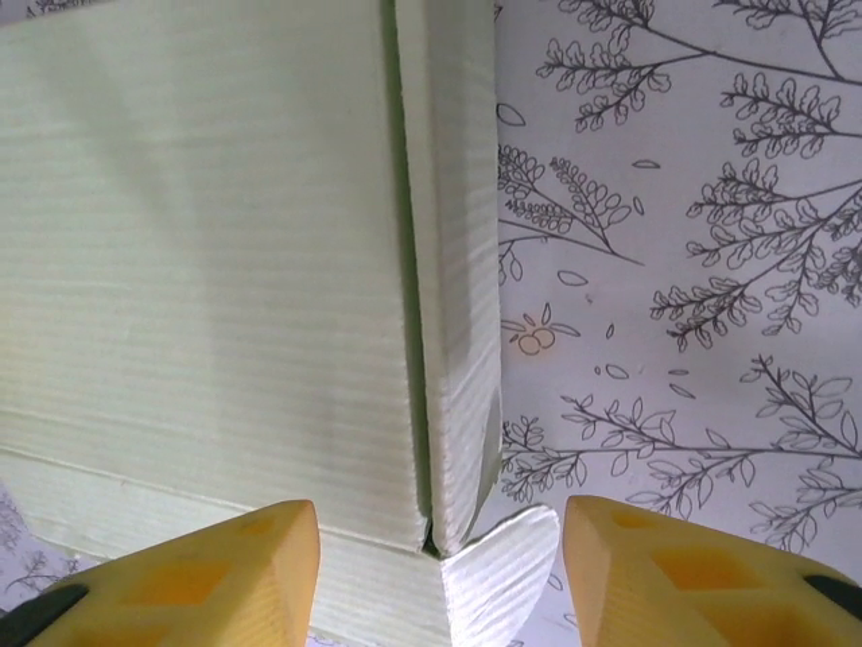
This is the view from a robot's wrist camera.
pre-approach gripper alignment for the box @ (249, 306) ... left: 3.6 cm / up: 3.3 cm
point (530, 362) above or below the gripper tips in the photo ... above
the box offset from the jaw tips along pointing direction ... 2.2 cm
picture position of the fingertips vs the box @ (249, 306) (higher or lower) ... lower
